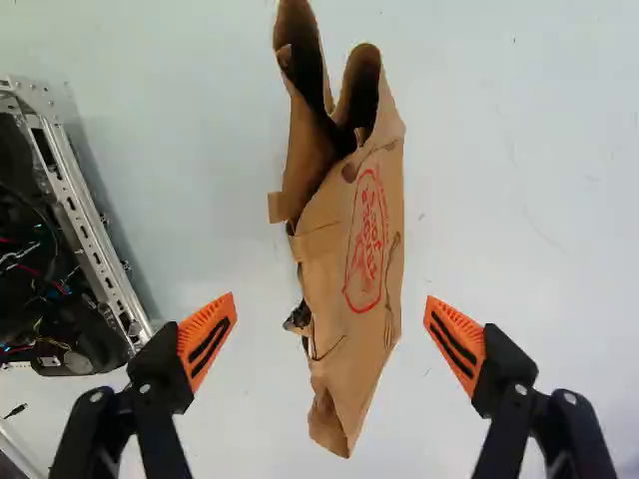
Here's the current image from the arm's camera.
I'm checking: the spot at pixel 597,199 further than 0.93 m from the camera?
No
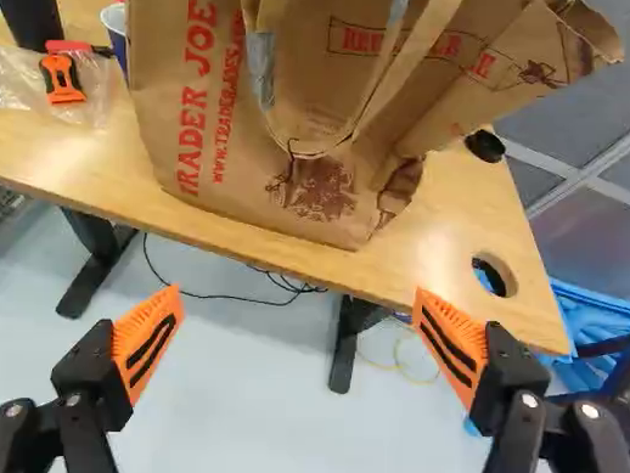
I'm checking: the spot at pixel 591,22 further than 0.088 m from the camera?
Yes
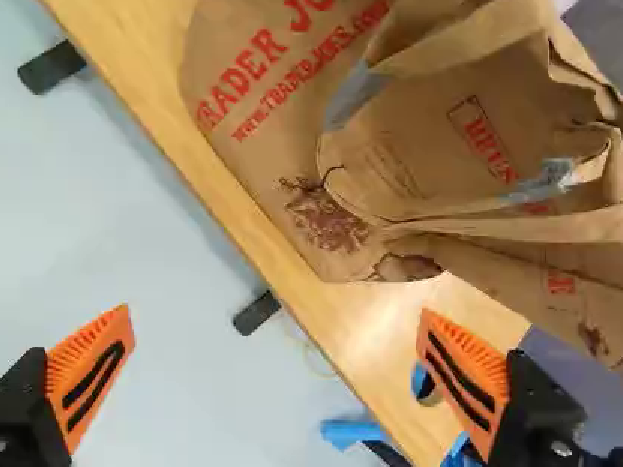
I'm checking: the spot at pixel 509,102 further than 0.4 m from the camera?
No
